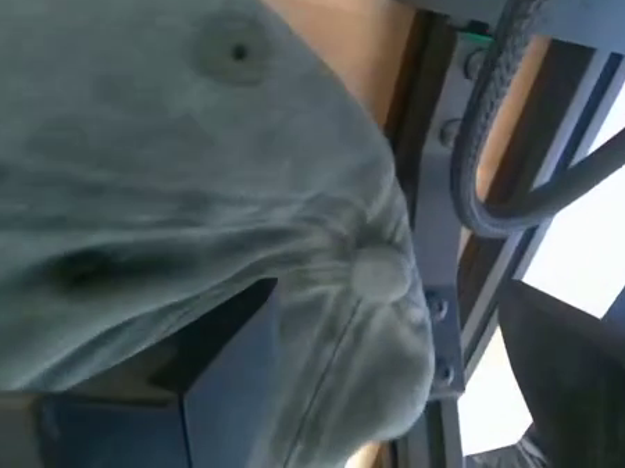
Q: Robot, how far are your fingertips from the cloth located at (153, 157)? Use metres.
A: 0.065
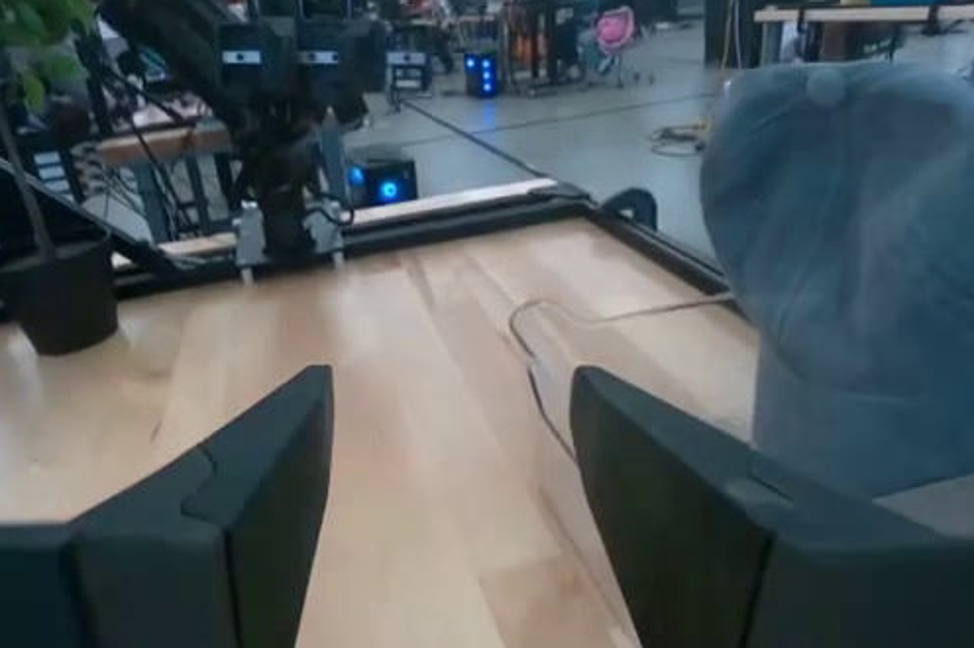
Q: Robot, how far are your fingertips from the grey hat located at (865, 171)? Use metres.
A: 0.240
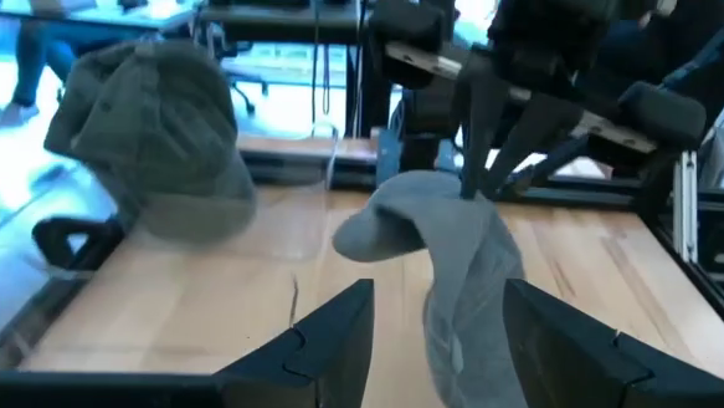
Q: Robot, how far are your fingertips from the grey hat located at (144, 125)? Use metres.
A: 0.367
